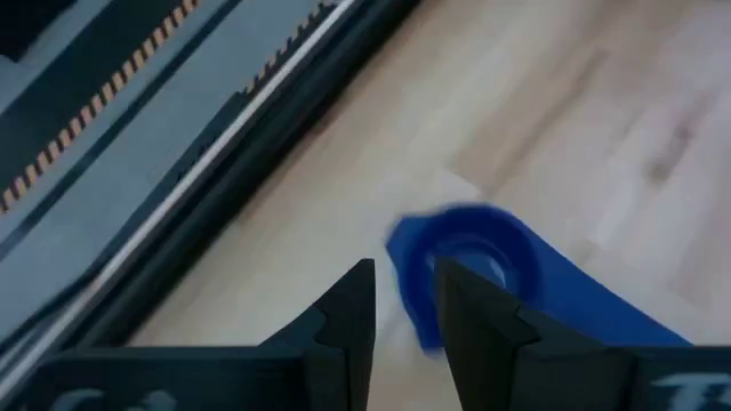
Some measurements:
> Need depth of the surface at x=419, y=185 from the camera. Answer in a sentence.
Relative to the camera, the surface at x=419, y=185 sits at a depth of 17.4 centimetres.
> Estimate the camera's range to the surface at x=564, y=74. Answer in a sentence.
The camera is separated from the surface at x=564, y=74 by 17.3 centimetres.
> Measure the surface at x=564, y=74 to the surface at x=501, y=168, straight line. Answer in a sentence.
The direct distance between the surface at x=564, y=74 and the surface at x=501, y=168 works out to 5.6 centimetres.
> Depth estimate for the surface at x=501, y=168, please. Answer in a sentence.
The image puts the surface at x=501, y=168 at a depth of 16.6 centimetres.
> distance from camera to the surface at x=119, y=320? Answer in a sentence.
From the viewpoint of this photo, the surface at x=119, y=320 is 18.0 centimetres away.
